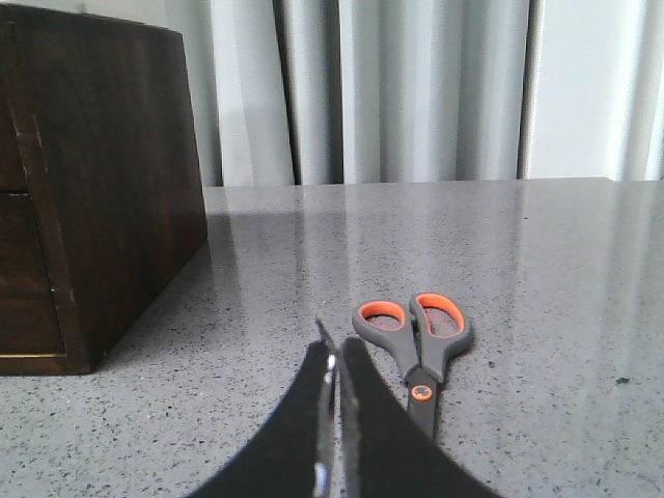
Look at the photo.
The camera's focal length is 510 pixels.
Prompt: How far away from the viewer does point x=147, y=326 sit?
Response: 36.1 cm.

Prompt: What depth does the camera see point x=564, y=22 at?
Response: 65.2 cm.

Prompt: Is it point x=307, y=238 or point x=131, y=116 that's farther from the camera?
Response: Point x=307, y=238.

